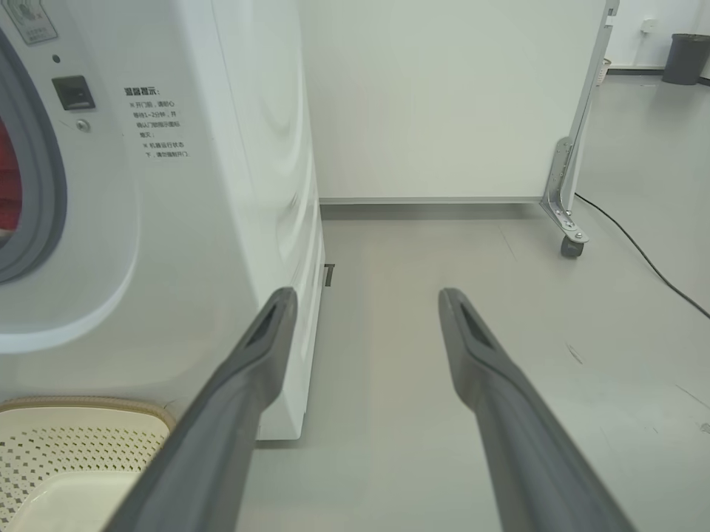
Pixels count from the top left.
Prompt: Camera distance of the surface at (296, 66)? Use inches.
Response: Its depth is about 22.5 inches.

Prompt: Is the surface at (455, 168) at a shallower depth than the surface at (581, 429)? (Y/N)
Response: N

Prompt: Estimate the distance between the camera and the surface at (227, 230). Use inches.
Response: It's 11.3 inches away.

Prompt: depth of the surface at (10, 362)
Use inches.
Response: It's 14.7 inches away.

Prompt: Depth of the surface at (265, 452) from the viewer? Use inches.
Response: The camera is 19.7 inches from the surface at (265, 452).

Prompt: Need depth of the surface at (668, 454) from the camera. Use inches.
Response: Estimated at 18.4 inches.

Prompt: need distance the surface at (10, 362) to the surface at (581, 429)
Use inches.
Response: Close to 28.8 inches.

